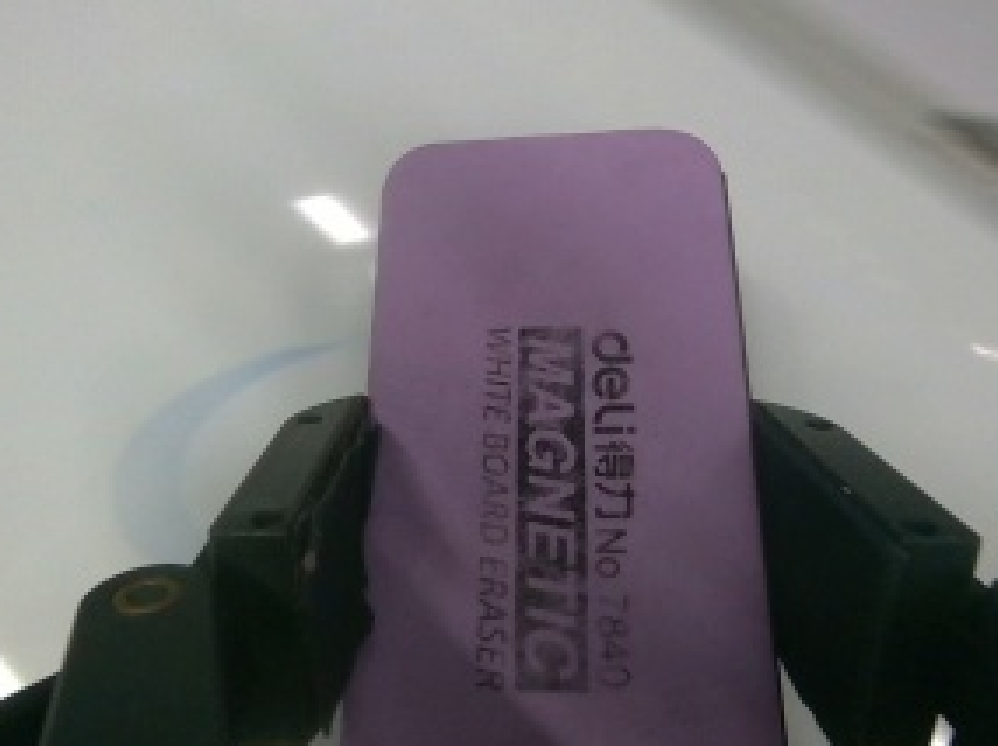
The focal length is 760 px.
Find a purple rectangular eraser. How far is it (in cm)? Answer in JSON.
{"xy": [565, 712], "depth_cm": 7.6}
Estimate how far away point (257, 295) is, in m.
0.137
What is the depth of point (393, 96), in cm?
15.3
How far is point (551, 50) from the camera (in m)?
0.159
